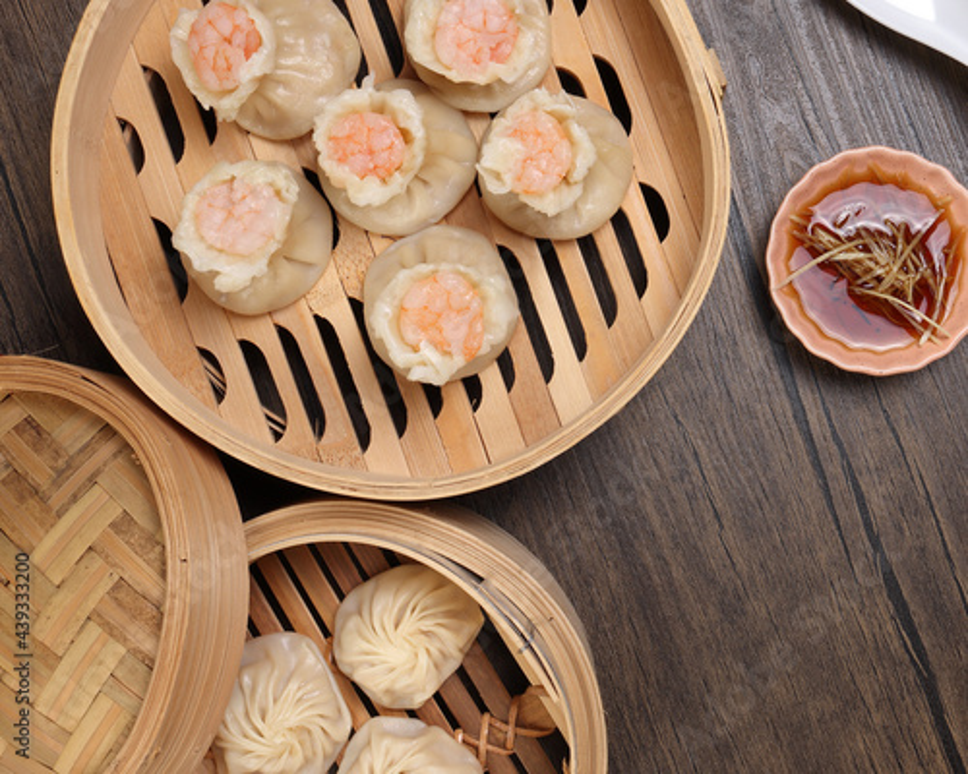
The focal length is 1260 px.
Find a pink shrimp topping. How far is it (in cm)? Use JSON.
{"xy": [239, 215], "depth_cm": 36.7}
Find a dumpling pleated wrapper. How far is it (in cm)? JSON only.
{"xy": [419, 163], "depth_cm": 37.4}
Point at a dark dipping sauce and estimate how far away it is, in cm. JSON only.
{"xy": [885, 223], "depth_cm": 42.1}
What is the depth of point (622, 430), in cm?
43.5
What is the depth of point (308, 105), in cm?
38.0
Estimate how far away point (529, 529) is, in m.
0.44
